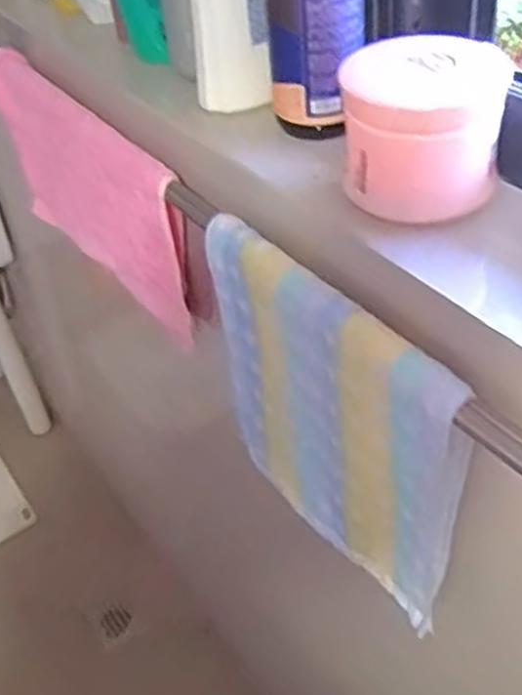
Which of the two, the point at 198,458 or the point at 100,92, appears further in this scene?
the point at 198,458

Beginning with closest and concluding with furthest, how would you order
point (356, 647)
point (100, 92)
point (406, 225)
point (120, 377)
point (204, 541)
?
point (406, 225) < point (100, 92) < point (356, 647) < point (204, 541) < point (120, 377)

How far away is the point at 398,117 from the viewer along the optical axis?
45.2cm

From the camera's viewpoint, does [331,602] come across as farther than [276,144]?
Yes

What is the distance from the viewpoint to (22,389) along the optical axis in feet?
5.931

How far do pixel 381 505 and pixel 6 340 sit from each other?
135.8cm

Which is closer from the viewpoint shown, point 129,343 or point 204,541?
point 204,541

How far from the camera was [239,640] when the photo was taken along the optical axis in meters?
1.405

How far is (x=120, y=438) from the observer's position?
169.7cm

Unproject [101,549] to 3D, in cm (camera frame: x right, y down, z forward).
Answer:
(-30.3, 38.4, 154.3)

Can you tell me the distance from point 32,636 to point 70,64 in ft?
3.371

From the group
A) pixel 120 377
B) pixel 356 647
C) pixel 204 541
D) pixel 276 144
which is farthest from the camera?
pixel 120 377

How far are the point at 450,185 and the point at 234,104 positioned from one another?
22.7 centimetres

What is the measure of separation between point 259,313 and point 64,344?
1.280 m

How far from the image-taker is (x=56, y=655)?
55.99 inches

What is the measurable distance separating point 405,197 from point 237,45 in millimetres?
210

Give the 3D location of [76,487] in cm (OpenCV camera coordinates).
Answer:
(-38.4, 29.1, 168.0)

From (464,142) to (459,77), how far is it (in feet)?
0.127

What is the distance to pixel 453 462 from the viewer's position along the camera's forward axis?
1.608ft

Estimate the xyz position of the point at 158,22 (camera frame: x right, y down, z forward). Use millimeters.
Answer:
(-91, -287, 684)

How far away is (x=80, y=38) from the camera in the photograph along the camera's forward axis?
0.843 metres

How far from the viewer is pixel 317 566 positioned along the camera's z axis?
1420mm

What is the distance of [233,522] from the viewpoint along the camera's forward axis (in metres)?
1.479
